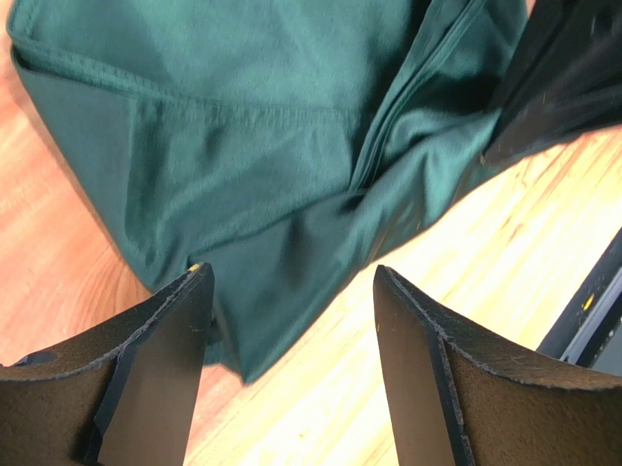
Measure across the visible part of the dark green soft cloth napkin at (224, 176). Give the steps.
Real span ≈ 19.7 cm
Endpoints: (76, 176), (492, 176)
Span in pixels = 492 - 76 = 416 px
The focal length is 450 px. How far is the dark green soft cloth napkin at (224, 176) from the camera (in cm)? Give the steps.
Depth = focal length × real span / span in pixels = 450 × 19.7 / 416 = 21.3 cm
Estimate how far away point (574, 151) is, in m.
0.27
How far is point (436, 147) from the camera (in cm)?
19.5
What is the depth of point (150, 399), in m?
0.09
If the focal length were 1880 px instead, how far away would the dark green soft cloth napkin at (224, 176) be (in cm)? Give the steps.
Depth = focal length × real span / span in pixels = 1880 × 19.7 / 416 = 89.0 cm
